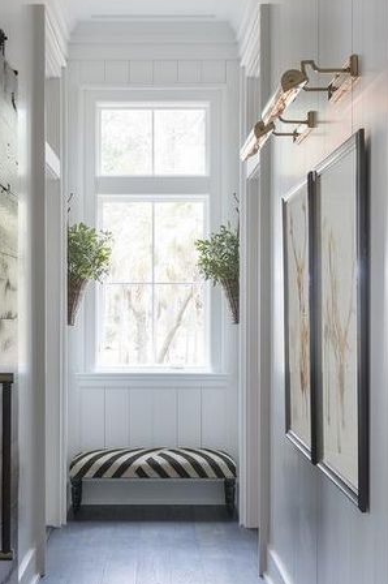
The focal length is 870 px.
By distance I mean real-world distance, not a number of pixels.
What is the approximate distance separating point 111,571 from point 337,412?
7.30 ft

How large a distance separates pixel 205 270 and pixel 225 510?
154cm

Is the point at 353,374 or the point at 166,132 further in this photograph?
the point at 166,132

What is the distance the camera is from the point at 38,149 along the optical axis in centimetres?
424

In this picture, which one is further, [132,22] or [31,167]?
[132,22]

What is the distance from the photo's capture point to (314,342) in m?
2.94

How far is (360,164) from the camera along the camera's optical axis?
7.59 feet

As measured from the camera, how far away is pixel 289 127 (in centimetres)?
360

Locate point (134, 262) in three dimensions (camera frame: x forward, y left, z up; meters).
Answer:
(5.84, 0.40, 0.20)

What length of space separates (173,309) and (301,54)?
2.74 m

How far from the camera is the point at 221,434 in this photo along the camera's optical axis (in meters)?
5.77

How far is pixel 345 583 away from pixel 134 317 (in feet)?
11.3

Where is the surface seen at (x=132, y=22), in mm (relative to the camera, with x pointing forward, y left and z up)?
(5618, 398, 1727)

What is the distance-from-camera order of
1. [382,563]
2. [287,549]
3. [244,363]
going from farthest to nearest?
[244,363]
[287,549]
[382,563]

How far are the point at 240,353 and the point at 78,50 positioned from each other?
223 centimetres

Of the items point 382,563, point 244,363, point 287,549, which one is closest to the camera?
point 382,563

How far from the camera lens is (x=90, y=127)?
5.76 m

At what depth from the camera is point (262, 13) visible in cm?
434

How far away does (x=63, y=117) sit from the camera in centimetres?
526

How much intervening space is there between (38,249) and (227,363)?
190 centimetres

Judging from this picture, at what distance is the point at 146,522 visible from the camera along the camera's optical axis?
5.34 meters

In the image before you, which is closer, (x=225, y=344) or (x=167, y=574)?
(x=167, y=574)

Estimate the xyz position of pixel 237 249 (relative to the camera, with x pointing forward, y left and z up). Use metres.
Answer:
(5.50, -0.27, 0.27)
